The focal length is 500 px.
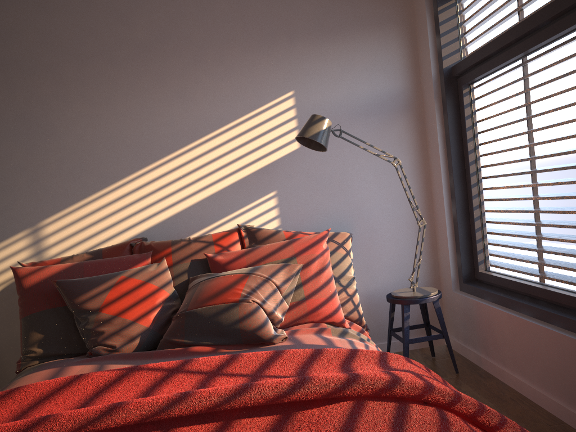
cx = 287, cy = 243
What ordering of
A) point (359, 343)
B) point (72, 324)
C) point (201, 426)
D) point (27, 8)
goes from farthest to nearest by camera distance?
1. point (27, 8)
2. point (72, 324)
3. point (359, 343)
4. point (201, 426)

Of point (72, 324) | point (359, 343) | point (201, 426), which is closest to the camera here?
point (201, 426)

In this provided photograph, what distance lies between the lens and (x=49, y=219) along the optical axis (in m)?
3.21

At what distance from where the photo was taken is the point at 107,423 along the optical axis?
134 cm

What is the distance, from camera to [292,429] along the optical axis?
1.36 metres

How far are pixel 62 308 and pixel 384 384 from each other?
1846 millimetres

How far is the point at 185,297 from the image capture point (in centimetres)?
262

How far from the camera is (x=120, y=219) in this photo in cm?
325

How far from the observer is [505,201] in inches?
113

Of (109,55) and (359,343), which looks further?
(109,55)

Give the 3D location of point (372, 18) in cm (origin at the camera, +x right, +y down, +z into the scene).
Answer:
(57, -151, 333)

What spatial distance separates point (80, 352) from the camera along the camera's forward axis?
8.18 feet

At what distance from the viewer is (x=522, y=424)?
2.28 m

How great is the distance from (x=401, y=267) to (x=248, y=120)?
145 centimetres

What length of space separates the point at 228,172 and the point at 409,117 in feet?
4.24

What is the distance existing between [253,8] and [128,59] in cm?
88

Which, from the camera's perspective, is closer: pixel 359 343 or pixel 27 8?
pixel 359 343

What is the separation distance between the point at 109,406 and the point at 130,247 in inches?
72.6

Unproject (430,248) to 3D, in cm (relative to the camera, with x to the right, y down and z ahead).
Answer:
(100, 3, 349)

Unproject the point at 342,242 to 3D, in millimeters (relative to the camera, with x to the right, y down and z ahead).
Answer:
(349, -4, 3174)

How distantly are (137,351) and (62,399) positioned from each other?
2.59 feet

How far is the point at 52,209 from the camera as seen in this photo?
320 cm

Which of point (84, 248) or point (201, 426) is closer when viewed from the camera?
point (201, 426)
